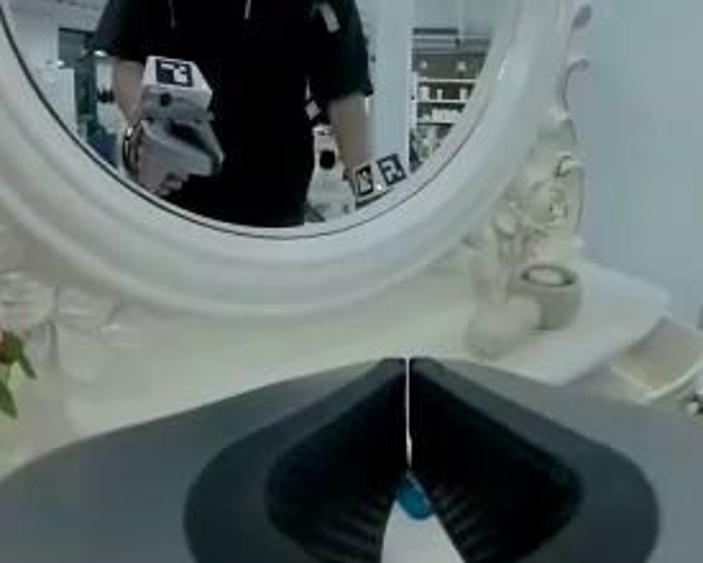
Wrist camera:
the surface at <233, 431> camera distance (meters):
0.081
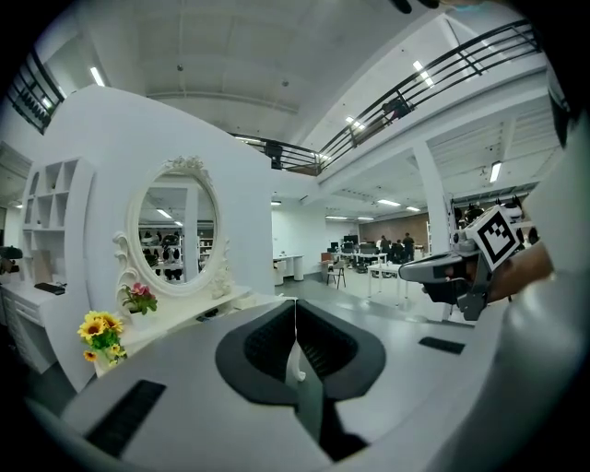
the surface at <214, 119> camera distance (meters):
3.793
